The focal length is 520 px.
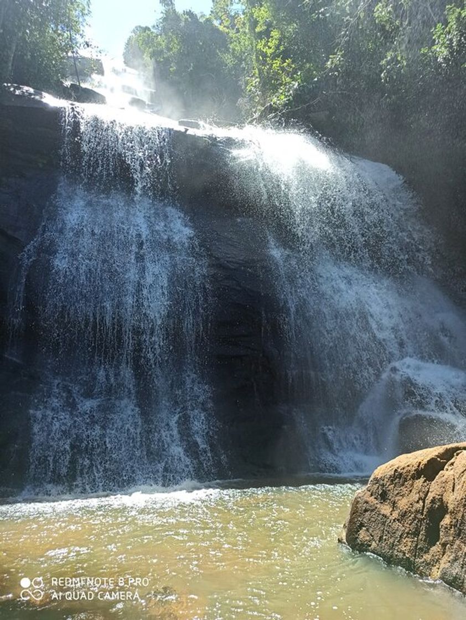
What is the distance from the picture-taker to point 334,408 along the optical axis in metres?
10.5

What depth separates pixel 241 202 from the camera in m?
13.6

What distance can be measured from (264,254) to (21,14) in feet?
37.5

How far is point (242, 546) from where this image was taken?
516cm

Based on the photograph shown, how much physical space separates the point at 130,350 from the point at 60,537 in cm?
511

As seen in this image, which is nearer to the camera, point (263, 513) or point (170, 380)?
point (263, 513)

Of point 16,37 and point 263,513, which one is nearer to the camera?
point 263,513

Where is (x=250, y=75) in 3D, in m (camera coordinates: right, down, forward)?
(0.98, -12.82, 28.50)

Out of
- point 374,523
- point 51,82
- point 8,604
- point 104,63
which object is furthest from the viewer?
point 104,63

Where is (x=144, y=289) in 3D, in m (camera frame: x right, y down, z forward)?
(-1.87, -0.43, 11.07)

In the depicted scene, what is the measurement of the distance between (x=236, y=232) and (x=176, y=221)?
1495mm

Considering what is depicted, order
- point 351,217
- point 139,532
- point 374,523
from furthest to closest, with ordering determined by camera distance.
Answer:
point 351,217 > point 139,532 > point 374,523

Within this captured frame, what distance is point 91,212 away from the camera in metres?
12.2

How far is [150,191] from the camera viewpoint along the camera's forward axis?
13305 millimetres

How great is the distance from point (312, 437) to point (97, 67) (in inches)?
1490

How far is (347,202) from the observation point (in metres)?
14.1

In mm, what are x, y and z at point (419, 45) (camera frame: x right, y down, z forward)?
(5547, -7864, 15477)

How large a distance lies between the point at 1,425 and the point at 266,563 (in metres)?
6.00

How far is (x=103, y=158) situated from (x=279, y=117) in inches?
287

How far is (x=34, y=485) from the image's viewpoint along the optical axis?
8.28m

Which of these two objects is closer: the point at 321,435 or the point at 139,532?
the point at 139,532

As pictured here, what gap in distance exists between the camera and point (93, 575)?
14.5ft

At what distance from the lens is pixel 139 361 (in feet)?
33.7
